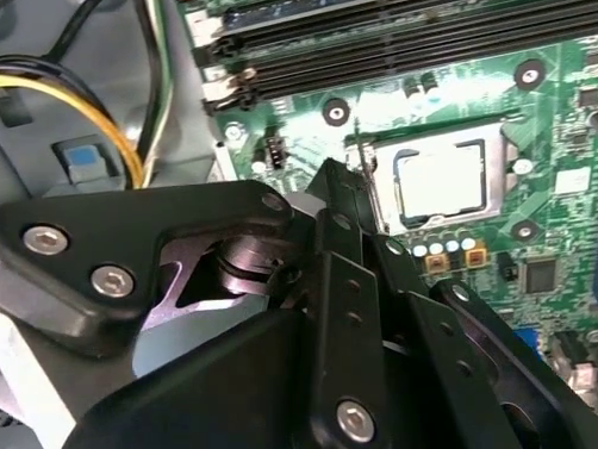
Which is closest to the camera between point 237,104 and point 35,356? Point 35,356
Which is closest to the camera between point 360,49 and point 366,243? Point 366,243
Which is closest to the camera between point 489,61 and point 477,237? Point 489,61
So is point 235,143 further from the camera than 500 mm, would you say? No
